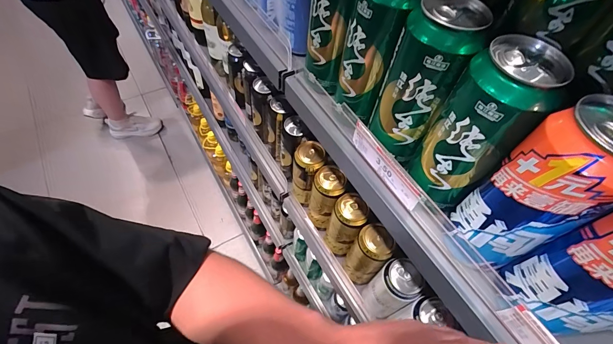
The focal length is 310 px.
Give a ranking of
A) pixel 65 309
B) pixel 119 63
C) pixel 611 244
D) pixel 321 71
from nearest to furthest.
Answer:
pixel 611 244, pixel 65 309, pixel 321 71, pixel 119 63

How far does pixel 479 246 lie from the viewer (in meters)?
0.267

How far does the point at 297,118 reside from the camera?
63.8cm

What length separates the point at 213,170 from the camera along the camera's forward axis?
5.630 feet

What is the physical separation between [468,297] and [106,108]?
2.068 metres

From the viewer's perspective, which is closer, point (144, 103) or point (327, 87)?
point (327, 87)

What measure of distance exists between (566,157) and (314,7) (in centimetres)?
26.6

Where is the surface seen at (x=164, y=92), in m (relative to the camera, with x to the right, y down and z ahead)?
(-0.998, -0.561, 2.199)

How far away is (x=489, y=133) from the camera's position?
23.6 centimetres

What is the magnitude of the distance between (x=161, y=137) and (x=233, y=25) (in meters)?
1.557

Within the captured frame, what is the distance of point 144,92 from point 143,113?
0.151 metres

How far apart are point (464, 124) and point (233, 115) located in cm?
74.3

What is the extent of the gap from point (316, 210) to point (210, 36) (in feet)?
1.943

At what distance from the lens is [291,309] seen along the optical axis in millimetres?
268

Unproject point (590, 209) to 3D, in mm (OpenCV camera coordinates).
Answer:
(173, 23, 192)

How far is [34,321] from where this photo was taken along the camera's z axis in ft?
0.633

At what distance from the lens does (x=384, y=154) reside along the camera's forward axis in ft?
1.060

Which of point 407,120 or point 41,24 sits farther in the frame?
point 41,24

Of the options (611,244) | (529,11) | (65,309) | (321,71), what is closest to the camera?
(611,244)

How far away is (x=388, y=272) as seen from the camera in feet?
1.596

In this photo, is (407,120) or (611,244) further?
(407,120)

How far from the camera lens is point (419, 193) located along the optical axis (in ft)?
0.984

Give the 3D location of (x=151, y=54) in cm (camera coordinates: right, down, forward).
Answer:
(-111.0, -84.6, 225.5)
